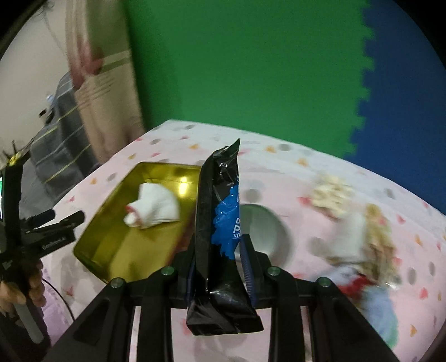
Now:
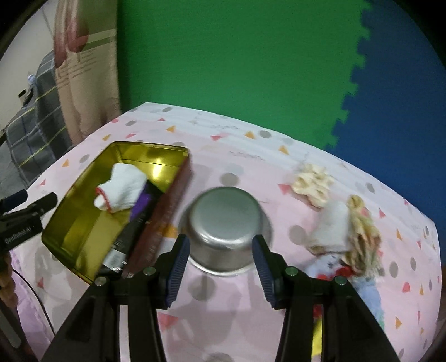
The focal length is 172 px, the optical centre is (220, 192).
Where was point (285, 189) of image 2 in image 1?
[304, 202]
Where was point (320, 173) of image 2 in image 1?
[337, 183]
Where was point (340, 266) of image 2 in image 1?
[356, 276]
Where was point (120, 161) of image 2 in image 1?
[147, 180]
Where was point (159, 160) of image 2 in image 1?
[184, 178]
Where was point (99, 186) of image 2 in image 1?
[129, 205]
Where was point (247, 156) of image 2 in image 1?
[268, 171]
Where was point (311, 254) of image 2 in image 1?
[328, 265]
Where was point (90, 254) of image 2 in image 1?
[120, 266]
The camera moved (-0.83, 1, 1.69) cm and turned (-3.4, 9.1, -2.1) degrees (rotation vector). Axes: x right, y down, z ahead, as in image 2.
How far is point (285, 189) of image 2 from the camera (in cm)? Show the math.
In image 1: (304, 202)
Lens distortion: too large to triangulate
Estimated depth ≈ 27.7 cm
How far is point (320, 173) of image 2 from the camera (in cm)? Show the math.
In image 1: (337, 183)
Lens distortion: too large to triangulate
Estimated depth ≈ 26.8 cm
